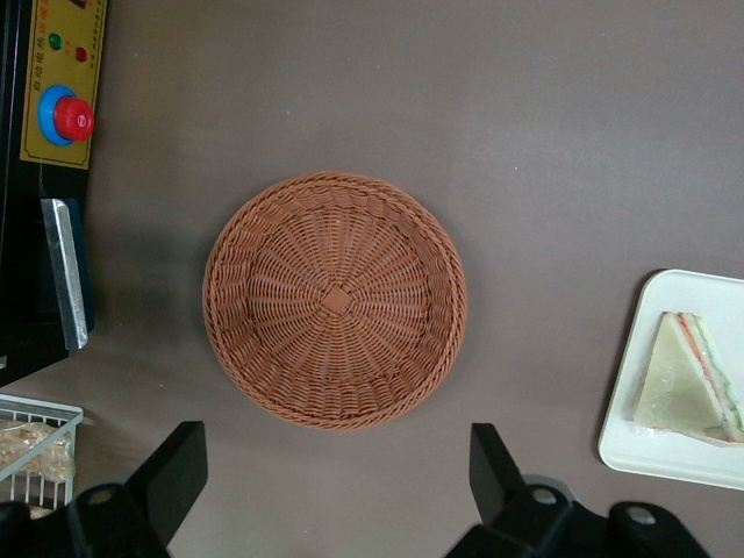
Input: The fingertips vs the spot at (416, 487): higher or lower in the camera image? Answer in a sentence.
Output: In the camera image, the fingertips appear higher than the spot at (416, 487).
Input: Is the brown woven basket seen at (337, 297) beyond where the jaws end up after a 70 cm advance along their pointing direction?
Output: No
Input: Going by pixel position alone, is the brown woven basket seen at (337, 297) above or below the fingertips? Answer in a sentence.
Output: The brown woven basket seen at (337, 297) appears above the fingertips in the photo.
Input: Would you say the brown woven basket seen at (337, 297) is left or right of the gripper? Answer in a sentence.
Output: In the photo, the brown woven basket seen at (337, 297) is found to the left of the gripper.
